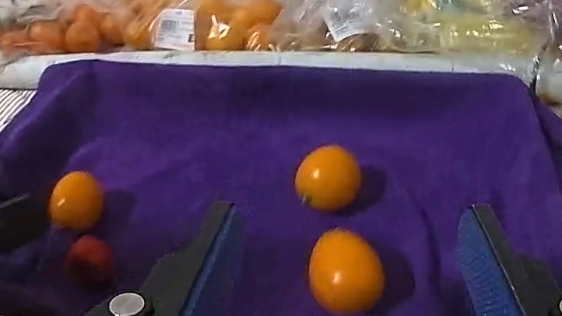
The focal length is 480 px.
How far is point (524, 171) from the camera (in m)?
0.23
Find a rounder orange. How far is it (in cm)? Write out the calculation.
Pixel: (328, 177)
Edges: (305, 203), (353, 155)
Apparent size = sqrt((353 - 305)^2 + (203 - 155)^2) = 68 px
True size ≈ 3.5 cm
Depth = focal length * true size / apparent size = 480 * 3.5 / 68 = 24.7 cm
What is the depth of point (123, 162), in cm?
29.4
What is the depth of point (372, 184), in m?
0.27
